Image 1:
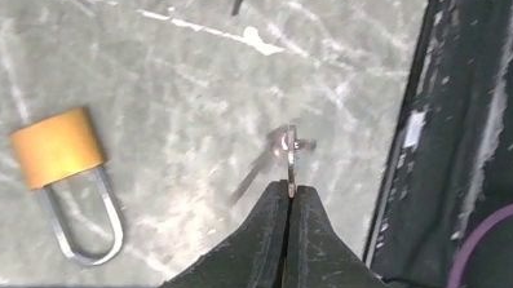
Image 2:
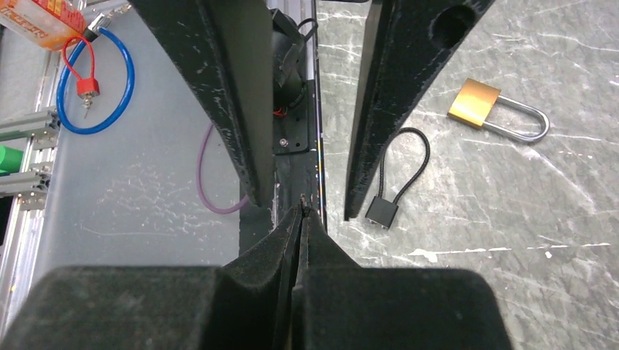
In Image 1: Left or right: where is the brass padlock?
left
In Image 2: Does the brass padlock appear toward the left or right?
right
